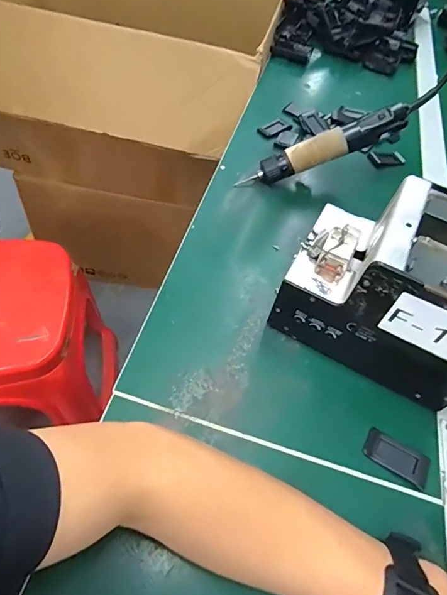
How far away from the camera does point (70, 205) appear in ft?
3.60

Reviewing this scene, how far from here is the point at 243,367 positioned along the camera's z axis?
0.40 meters

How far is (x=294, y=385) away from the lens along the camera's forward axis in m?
0.40

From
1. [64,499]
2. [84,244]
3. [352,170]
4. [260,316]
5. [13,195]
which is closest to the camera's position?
[64,499]

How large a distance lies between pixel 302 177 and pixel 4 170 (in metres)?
0.76

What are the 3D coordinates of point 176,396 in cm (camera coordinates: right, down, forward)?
(-4.3, 8.9, 37.5)

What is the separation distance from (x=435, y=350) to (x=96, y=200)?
3.210 ft

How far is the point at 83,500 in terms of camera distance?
233 mm

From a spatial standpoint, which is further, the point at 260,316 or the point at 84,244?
the point at 84,244

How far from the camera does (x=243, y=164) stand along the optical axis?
1.928 feet

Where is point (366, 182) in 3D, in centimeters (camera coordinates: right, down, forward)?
(22.0, -17.9, 62.3)

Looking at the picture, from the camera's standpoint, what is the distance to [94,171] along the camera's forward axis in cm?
80.9

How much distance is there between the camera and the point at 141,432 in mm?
290

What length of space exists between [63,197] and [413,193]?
95.6cm

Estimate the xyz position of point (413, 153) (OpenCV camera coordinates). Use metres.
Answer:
(0.309, -0.235, 0.654)

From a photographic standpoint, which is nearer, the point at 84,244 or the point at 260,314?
the point at 260,314

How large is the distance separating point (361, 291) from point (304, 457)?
15.0 centimetres

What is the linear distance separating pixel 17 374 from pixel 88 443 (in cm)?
47.7

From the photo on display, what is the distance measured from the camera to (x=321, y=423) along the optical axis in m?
0.38

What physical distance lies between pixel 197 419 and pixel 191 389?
0.03 meters

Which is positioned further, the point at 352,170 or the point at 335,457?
the point at 352,170

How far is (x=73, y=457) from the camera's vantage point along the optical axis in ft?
0.81

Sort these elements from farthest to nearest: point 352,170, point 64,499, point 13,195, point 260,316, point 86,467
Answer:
point 13,195 → point 352,170 → point 260,316 → point 86,467 → point 64,499
